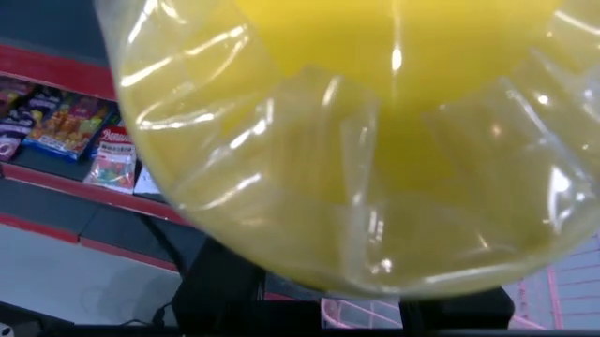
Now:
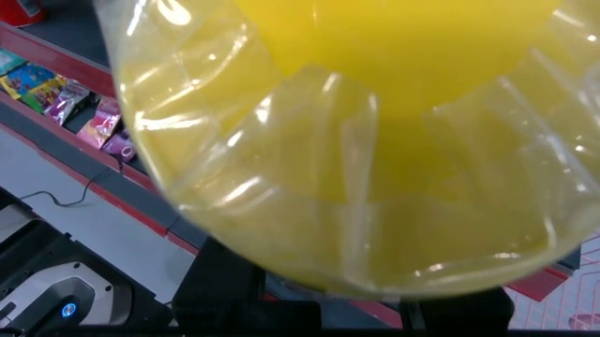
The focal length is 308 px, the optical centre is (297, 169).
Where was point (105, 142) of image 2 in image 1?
out of view
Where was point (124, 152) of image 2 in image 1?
[1, 150]
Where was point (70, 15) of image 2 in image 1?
out of view
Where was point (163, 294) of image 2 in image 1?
[85, 304]
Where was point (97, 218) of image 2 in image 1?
out of view
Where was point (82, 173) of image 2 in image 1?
out of view
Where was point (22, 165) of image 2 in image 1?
out of view
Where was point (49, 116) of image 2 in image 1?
out of view
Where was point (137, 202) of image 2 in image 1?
[35, 214]
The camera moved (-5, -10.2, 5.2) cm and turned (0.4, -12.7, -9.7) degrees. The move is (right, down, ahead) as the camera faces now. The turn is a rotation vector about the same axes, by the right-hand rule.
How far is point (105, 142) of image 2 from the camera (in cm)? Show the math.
Same point in image 1: out of view, so can't triangulate
Depth by eye ~ 90.2 cm
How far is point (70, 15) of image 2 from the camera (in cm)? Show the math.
Same point in image 1: out of view, so can't triangulate
Depth by eye ~ 52.9 cm
